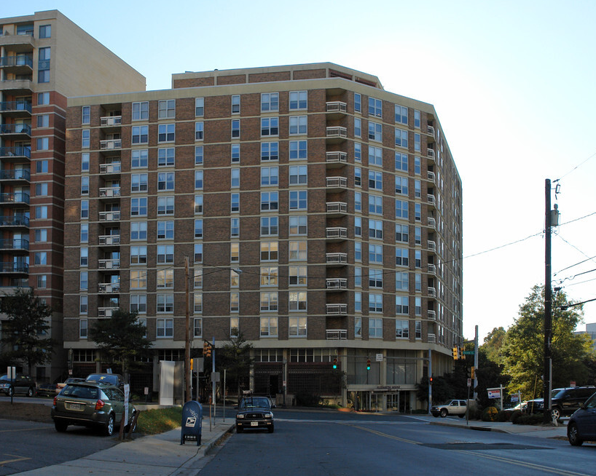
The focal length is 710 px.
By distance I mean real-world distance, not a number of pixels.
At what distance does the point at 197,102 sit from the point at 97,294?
23340 mm

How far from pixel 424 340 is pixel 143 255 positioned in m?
31.6

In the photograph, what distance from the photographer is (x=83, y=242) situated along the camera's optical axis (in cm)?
7619

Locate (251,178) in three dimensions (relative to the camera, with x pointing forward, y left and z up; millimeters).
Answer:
(73625, 4850, 6226)

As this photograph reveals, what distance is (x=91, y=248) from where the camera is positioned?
76.0m

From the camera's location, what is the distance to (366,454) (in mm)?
18663

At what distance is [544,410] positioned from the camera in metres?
33.9

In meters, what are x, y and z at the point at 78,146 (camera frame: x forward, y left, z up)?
(76.82, 24.25, 10.10)

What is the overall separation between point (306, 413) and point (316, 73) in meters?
38.9

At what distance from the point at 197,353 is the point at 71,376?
12.7m

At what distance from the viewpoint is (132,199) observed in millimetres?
75696

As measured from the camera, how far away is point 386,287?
74.5 meters

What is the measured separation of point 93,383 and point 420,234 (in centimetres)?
6015

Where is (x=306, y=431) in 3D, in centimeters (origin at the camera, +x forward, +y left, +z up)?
(3261, -37, -890)

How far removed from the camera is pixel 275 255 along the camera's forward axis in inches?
2853

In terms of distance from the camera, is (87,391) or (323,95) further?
(323,95)

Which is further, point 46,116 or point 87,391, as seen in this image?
point 46,116

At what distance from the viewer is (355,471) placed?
14394mm

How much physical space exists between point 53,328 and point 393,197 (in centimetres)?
3979

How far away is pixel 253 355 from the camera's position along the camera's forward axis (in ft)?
234
